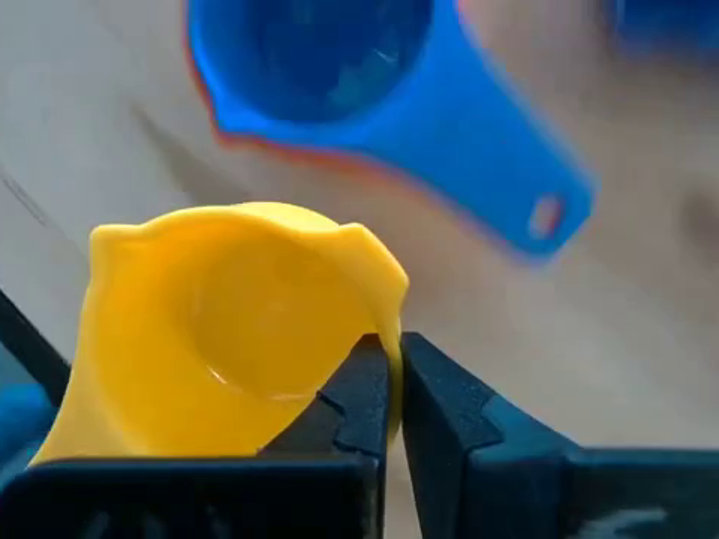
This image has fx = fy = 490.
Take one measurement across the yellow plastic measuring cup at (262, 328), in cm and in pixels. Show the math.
True size ≈ 6.9 cm
Endpoints: (80, 334), (399, 324)
Size in the image = √((399 − 80)² + (334 − 324)²) = 319 px
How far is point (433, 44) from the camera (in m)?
0.132
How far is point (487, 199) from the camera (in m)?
0.143
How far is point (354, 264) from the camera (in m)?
0.098
